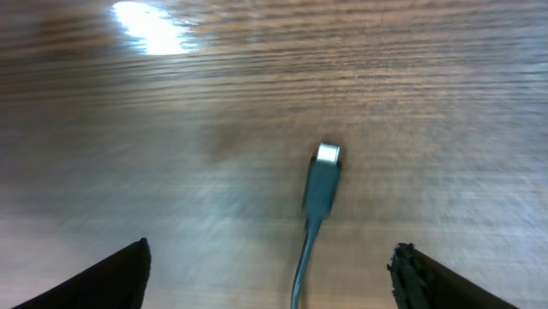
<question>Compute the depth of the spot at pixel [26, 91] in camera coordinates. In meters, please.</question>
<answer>0.118 meters</answer>
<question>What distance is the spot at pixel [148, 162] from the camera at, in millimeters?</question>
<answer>123 millimeters</answer>
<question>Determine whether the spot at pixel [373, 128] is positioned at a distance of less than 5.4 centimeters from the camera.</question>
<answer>no</answer>
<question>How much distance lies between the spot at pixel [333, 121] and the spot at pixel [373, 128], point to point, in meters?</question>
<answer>0.015 meters</answer>
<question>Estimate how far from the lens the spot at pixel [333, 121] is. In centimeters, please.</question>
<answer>10.4 centimeters</answer>
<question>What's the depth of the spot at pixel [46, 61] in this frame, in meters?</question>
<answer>0.111 meters</answer>
